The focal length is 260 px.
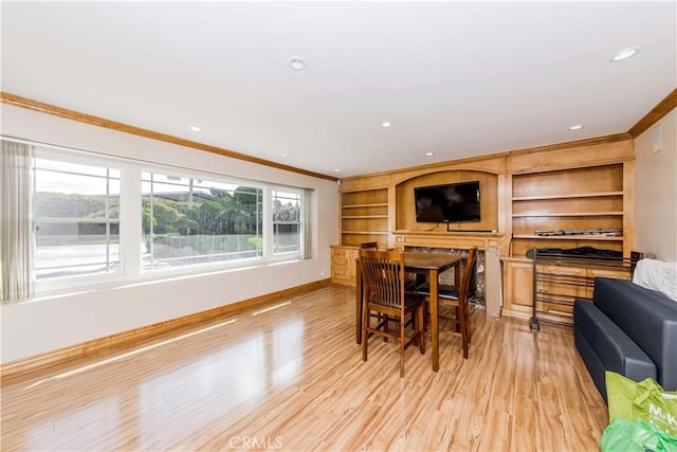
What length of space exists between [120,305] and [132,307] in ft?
0.40

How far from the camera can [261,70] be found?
180 centimetres

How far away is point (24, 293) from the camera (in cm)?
237

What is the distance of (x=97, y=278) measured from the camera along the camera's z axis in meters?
2.84

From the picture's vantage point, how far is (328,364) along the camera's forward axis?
8.07 ft

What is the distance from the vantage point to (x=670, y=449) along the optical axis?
1.32 m

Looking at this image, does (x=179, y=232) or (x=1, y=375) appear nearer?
(x=1, y=375)

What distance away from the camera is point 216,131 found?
3053 mm

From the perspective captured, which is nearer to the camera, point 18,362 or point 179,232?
point 18,362

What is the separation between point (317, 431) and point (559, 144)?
4.27 m

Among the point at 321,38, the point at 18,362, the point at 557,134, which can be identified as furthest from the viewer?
the point at 557,134

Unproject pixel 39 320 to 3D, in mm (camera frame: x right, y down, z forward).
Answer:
(-2723, 858, 2387)

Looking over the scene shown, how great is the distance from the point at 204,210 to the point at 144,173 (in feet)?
2.84

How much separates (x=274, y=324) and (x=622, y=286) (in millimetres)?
3575

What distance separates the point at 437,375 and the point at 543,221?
3.01 metres

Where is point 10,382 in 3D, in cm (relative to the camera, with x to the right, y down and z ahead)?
(-272, 130, 217)

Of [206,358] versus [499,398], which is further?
[206,358]

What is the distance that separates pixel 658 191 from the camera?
254 cm

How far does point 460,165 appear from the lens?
427 centimetres

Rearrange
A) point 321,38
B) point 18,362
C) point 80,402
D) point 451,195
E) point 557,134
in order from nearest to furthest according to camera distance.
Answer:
point 321,38
point 80,402
point 18,362
point 557,134
point 451,195

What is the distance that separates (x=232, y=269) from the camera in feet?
13.3

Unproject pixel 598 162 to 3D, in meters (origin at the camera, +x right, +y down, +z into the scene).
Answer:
(3.27, -0.80, 3.29)

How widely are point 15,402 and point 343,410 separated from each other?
7.92 ft
